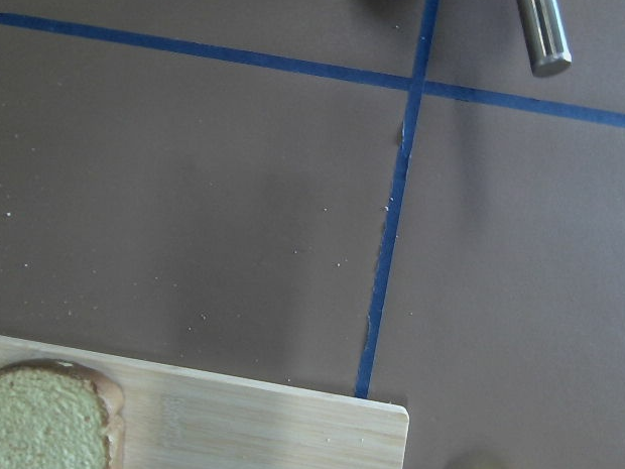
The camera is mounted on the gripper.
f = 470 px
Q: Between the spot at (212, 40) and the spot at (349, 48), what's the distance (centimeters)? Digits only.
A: 10.7
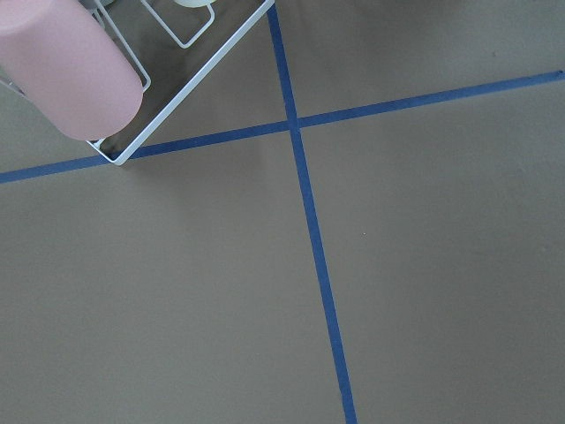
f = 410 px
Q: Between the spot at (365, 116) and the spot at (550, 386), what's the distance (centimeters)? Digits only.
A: 30.0
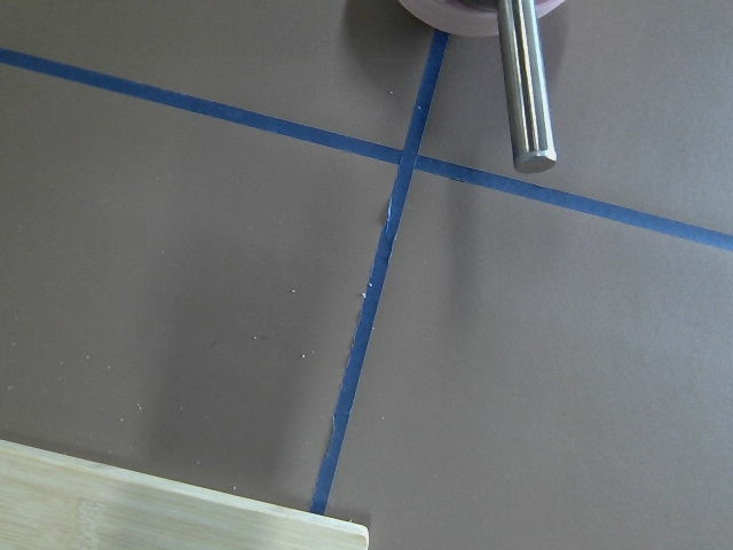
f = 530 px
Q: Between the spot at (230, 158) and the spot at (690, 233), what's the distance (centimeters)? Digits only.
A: 31.3
